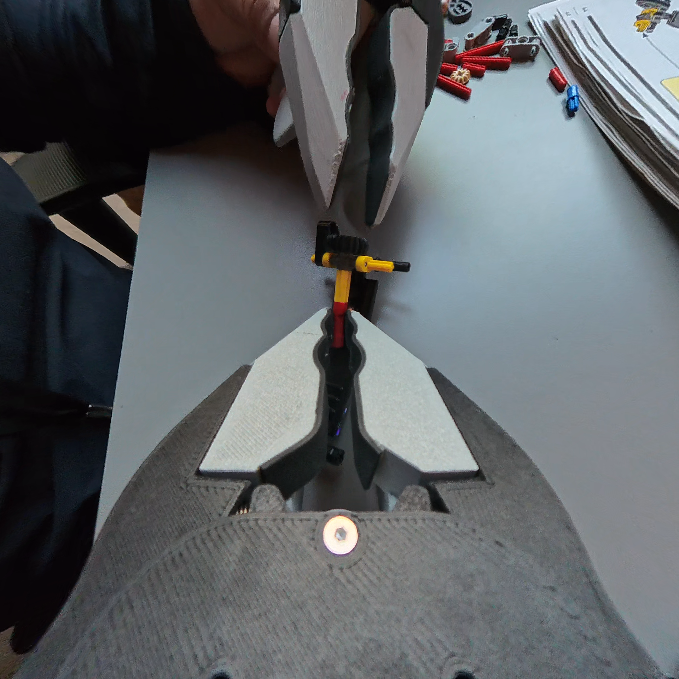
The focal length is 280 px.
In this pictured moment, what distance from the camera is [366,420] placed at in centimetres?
7.6

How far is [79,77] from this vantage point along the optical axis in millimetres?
208

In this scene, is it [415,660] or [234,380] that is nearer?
[415,660]

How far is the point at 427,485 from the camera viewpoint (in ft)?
0.205

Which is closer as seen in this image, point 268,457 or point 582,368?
point 268,457

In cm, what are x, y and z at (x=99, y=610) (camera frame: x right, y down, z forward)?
(-3.7, 4.2, 4.4)

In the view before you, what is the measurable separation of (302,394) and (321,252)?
0.086m

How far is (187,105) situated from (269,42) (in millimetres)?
115

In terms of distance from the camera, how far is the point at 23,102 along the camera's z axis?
0.223 m

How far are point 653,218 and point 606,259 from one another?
0.031m

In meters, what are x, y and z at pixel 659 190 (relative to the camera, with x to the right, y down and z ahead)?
(0.154, -0.072, 0.137)

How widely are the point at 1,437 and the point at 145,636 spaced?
222mm

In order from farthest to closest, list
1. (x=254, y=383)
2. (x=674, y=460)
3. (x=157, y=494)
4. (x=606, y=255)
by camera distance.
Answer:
(x=606, y=255), (x=674, y=460), (x=254, y=383), (x=157, y=494)

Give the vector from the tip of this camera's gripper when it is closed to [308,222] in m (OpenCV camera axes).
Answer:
(-0.020, -0.065, 0.039)

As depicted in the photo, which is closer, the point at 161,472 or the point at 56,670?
the point at 56,670

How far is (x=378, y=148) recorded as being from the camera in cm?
13.3

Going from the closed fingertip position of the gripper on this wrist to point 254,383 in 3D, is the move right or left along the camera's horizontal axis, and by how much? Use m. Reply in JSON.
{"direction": "left", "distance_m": 0.026}

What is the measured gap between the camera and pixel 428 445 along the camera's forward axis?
0.070m

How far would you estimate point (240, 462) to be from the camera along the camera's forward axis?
6.6cm

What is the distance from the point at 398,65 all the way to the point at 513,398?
16.0cm

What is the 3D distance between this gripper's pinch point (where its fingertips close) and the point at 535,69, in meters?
0.207

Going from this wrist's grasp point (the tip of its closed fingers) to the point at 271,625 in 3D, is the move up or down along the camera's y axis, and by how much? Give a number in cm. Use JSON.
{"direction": "down", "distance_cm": 5.4}

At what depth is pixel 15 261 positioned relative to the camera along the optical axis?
196mm

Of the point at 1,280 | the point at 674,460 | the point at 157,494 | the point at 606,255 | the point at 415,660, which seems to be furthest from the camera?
the point at 1,280

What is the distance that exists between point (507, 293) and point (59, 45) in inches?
13.20

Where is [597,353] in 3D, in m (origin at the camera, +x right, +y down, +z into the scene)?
(0.118, 0.006, 0.130)

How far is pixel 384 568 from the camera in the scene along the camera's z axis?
4.6 centimetres
